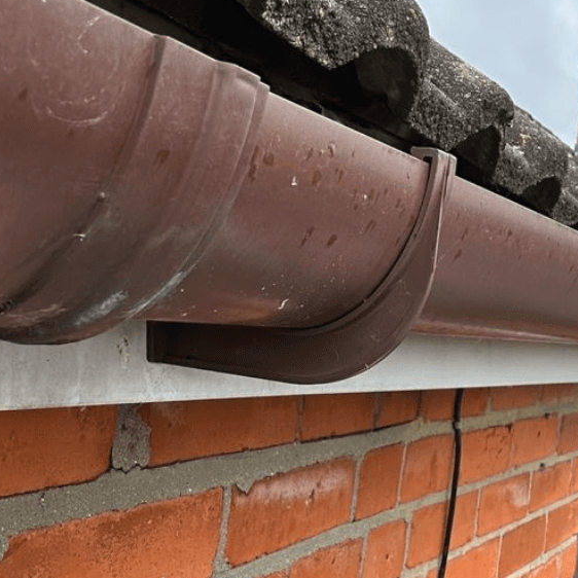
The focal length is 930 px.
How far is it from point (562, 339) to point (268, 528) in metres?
0.53

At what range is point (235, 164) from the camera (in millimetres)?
531

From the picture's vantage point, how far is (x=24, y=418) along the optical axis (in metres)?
0.85

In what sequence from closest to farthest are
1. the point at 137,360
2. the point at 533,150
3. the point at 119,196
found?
the point at 119,196
the point at 137,360
the point at 533,150

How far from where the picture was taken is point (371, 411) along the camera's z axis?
142 centimetres

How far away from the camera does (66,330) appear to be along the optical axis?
58 centimetres

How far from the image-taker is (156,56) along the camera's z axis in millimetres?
483

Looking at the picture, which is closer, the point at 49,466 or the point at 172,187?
the point at 172,187

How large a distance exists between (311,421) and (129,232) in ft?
2.63

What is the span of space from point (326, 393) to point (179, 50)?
32.9 inches

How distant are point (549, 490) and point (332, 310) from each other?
1.60 meters

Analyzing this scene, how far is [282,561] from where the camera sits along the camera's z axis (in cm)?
124

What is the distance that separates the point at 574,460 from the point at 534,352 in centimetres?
75

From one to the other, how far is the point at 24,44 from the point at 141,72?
0.07 m

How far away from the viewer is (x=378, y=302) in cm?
79

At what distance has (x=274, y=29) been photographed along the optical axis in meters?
0.76

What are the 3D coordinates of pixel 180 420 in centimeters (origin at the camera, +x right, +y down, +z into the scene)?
(-12, 14, 105)

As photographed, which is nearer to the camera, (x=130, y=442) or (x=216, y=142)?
(x=216, y=142)

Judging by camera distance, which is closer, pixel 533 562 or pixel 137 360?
pixel 137 360

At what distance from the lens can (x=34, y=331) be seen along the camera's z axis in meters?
0.59

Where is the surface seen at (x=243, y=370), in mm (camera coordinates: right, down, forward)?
(-41, 75, 865)

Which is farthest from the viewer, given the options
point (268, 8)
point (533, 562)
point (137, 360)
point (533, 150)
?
point (533, 562)

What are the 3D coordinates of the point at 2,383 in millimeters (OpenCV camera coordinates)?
(-222, 73, 750)
